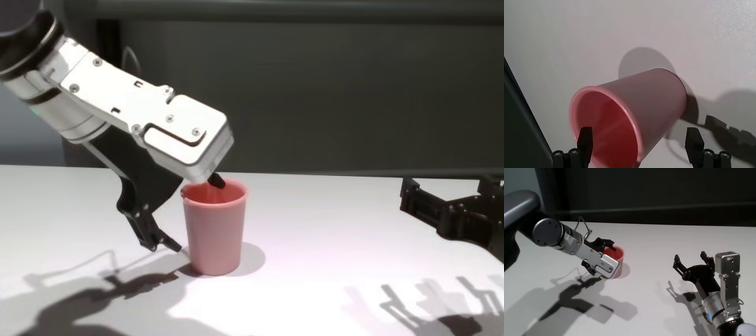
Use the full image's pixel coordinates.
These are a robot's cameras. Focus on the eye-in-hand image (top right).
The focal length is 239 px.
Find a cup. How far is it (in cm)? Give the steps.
Position in the image: (644, 107)
Endpoints: (593, 86), (659, 140)
Apparent size = sqrt((659 - 593)**2 + (140 - 86)**2) = 85 px
Physical size ~ 5.8 cm
Distance = focal length * physical size / apparent size = 239 * 5.8 / 85 = 16.3 cm
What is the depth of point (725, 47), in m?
0.178
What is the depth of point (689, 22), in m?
0.191
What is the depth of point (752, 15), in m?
0.161
